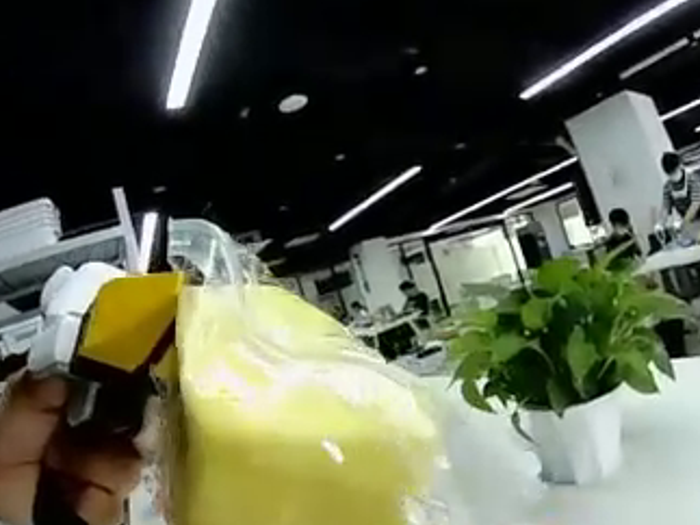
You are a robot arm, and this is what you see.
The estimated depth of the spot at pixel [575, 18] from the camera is 301.2 centimeters.
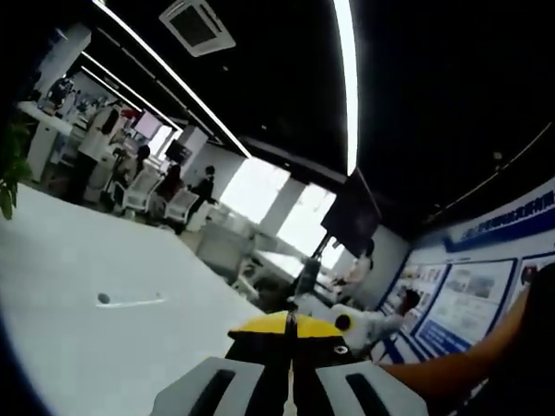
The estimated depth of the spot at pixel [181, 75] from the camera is 292.9 centimeters.
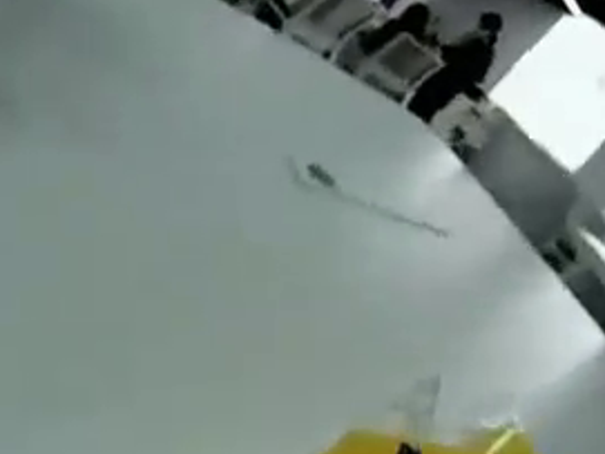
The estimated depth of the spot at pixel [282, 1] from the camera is 244.3 centimeters.
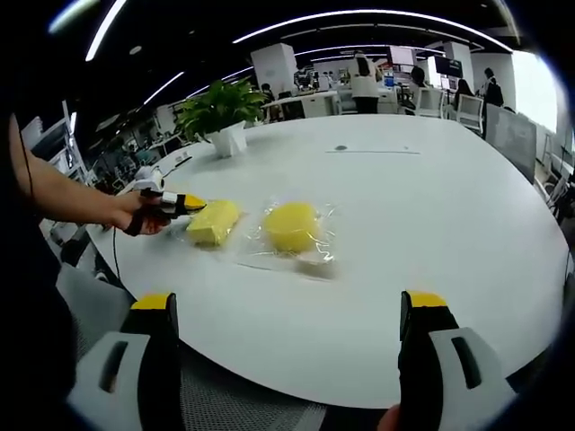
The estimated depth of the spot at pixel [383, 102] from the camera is 230.0 centimeters.
